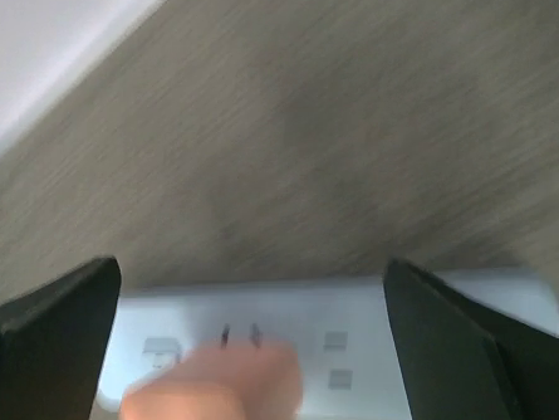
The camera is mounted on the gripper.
Question: Compute the norm of the vector from the surface at <367, 101> to the surface at <368, 252>. Reply in plain English.
Answer: Around 2.2 inches, point to point.

Question: which of the surface at <367, 101> and the surface at <112, 156> does the camera see from farther away
Reply in plain English.
Answer: The surface at <112, 156>, it's more distant.

Question: Give me the range from the camera to the surface at <373, 89>. Reply in plain English.
Answer: Depth: 7.1 inches.

Question: Find the distance between the surface at <192, 43> and the camera. Reply in plain English.
Answer: Looks like 8.1 inches.

Question: Depth of the surface at <121, 348> from the viewer? Reply in plain English.
Answer: I'd estimate 7.6 inches.

Question: What distance separates the surface at <373, 89> from the surface at <170, 214>? Reply in plain English.
Answer: They're about 4.0 inches apart.

